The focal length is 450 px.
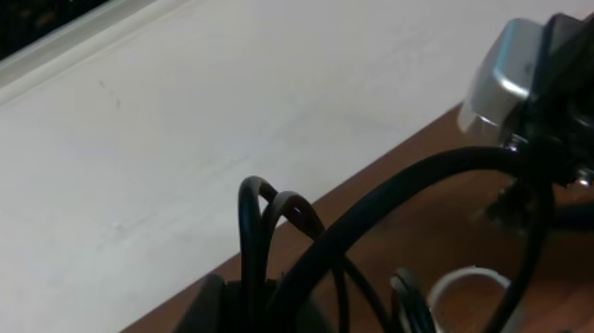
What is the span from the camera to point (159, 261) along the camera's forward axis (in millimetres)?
602

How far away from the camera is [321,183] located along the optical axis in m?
0.682

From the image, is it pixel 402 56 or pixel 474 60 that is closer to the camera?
pixel 402 56

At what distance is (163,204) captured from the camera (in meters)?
0.562

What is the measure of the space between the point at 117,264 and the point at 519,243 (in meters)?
0.488

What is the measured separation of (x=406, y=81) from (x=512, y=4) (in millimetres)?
209

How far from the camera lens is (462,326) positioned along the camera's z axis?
0.504 metres

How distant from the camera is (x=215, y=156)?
56.6cm

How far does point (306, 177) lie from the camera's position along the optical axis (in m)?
0.661

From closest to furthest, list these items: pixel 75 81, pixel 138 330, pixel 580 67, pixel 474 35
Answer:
pixel 580 67
pixel 75 81
pixel 138 330
pixel 474 35

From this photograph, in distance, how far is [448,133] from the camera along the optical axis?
28.01 inches

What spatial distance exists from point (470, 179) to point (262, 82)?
0.313 meters

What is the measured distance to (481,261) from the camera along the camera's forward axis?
1.807ft

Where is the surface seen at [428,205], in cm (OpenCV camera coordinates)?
(17.4, 5.1, 62.8)

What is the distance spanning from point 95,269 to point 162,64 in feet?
0.910

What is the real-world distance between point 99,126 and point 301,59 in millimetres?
252

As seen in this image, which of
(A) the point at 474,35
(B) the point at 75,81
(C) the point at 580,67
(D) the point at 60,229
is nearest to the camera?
(C) the point at 580,67

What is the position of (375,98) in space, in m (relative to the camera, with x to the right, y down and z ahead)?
(0.110, -0.098, 0.653)

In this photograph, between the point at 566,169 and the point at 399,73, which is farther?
the point at 399,73

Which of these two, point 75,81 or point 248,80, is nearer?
point 75,81

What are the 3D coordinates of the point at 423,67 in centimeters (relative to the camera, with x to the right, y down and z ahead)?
(18.2, -14.5, 67.1)

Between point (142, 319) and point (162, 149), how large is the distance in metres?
0.264

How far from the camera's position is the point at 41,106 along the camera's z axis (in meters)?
0.431
